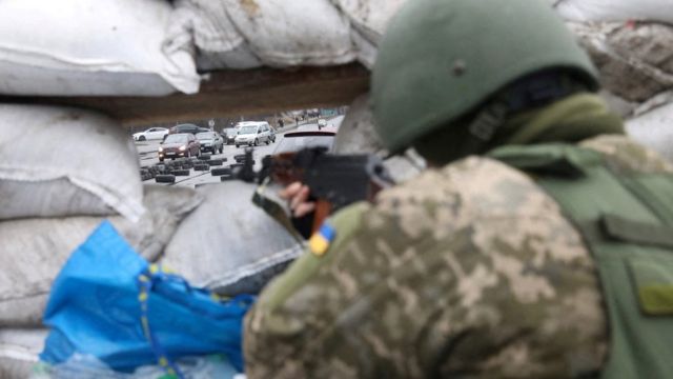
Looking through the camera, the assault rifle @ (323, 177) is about 2.50 metres away.
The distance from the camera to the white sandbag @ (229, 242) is 3.09 metres.
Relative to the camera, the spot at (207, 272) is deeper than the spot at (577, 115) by 1.13 metres.
